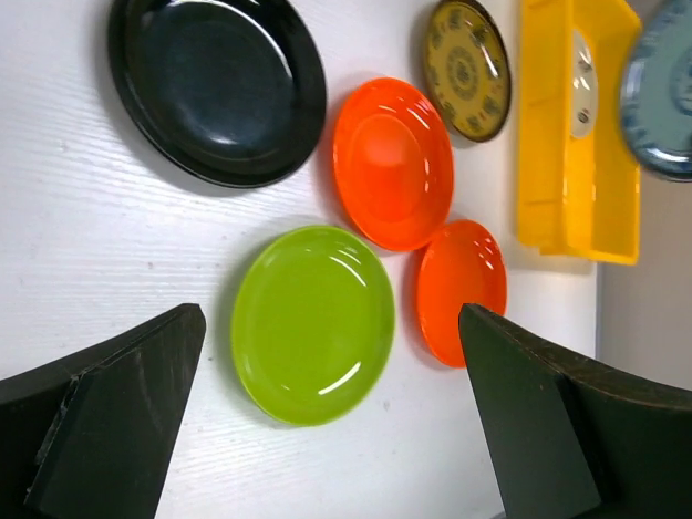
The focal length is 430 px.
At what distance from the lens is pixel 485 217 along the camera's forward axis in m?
0.491

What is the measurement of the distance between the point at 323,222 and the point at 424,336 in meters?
0.148

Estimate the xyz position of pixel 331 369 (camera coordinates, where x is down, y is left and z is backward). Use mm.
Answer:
(88, 11, -346)

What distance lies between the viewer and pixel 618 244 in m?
0.644

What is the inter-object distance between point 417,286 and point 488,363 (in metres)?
0.281

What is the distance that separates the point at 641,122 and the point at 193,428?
381 millimetres

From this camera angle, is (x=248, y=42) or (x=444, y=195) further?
(x=444, y=195)

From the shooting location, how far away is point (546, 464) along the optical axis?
0.289 ft

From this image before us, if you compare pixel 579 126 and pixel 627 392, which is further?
pixel 579 126

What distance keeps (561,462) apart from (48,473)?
93mm

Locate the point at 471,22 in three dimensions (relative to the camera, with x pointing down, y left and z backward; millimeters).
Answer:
(-256, -135, -467)

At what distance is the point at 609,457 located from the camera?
0.067 m

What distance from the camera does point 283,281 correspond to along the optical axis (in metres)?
0.318

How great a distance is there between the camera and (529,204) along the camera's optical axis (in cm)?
51.9

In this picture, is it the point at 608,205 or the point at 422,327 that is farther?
the point at 608,205

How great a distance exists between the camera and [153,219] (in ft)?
0.872

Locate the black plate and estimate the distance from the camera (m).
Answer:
(216,82), 0.289 m

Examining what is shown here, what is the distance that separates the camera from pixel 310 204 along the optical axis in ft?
1.115
